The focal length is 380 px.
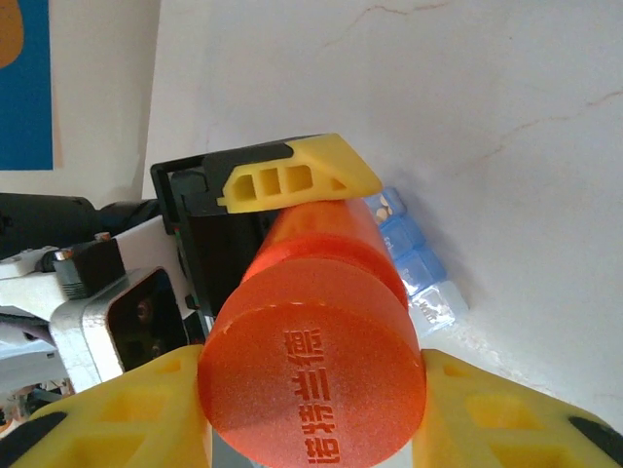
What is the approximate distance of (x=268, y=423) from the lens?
0.083 metres

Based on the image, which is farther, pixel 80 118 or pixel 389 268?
pixel 80 118

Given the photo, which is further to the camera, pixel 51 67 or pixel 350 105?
pixel 51 67

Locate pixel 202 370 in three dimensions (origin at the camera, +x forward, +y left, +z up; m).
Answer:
(0.080, 0.022, -0.028)

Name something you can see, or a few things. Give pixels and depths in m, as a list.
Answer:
- round cap (311, 390): 0.080 m

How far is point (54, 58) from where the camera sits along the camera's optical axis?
57.2 cm

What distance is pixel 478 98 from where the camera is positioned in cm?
25.3

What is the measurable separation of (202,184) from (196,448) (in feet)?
0.369

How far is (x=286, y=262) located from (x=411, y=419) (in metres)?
0.043

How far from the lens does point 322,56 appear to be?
13.67 inches

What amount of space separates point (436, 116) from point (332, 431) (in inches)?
9.74

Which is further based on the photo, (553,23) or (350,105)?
(350,105)

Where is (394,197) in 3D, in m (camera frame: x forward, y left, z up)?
(0.301, -0.067, 0.029)

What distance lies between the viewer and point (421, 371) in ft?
0.255

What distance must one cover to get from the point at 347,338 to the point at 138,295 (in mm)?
97

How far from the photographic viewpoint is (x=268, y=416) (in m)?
0.082

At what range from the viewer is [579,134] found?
0.705 ft

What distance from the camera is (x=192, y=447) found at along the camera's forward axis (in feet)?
0.232
